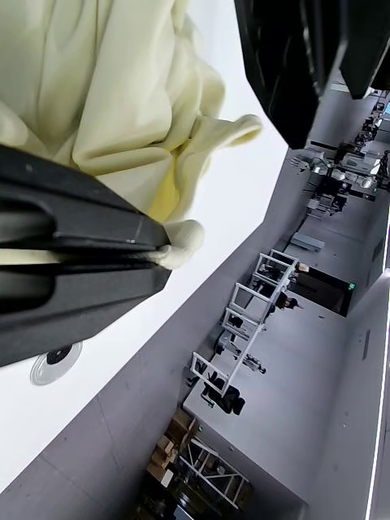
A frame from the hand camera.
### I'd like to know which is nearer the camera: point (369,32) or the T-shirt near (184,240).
T-shirt near (184,240)

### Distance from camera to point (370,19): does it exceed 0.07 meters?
Yes

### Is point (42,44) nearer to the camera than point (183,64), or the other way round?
point (42,44)

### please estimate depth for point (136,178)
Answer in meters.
0.129

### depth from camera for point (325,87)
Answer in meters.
0.078

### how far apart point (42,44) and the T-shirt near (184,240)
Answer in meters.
0.124

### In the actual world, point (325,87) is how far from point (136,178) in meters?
0.087

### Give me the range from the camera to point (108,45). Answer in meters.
0.116

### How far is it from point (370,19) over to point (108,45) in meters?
0.133

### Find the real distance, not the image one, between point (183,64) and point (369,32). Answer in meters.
0.100

